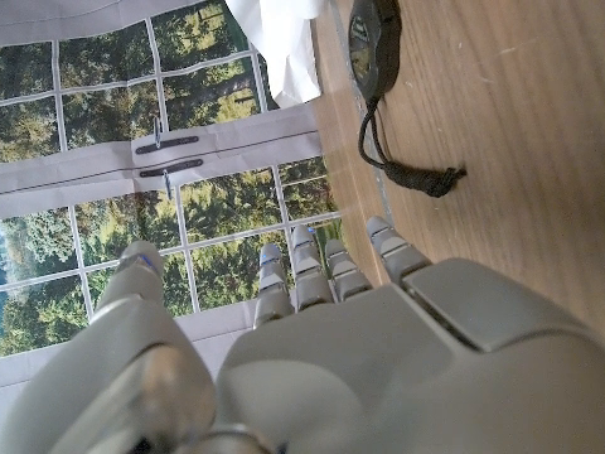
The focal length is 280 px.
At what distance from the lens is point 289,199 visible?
559 mm

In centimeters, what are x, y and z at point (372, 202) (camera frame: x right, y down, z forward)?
(8.3, -2.7, 34.9)

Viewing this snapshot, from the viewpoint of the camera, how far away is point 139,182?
1.699 feet

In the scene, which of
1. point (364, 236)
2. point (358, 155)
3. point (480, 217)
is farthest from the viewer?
point (364, 236)

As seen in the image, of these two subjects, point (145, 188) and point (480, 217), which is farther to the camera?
point (145, 188)

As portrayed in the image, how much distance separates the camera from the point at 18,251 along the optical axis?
47.0cm

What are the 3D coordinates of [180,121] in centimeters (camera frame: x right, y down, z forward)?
(-24.6, -19.4, 54.4)

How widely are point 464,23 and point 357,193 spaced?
10.37 inches

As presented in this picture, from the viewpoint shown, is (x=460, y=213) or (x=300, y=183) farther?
(x=300, y=183)

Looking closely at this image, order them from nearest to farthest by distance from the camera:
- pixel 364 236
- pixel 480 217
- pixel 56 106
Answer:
pixel 480 217 → pixel 364 236 → pixel 56 106

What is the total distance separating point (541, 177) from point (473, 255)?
68mm

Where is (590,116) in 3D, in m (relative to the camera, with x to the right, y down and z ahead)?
(0.096, -0.034, 0.105)

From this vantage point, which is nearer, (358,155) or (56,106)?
(358,155)

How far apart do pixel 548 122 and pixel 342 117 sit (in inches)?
11.28

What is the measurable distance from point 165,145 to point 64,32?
322 millimetres

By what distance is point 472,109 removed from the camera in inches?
6.14

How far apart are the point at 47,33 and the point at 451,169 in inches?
31.34

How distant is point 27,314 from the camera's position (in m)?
0.47

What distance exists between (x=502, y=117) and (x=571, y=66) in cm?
3.2

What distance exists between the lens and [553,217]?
0.417ft

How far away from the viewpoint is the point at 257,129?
0.56 m

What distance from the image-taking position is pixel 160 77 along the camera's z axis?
21.80 inches

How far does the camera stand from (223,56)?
564 millimetres
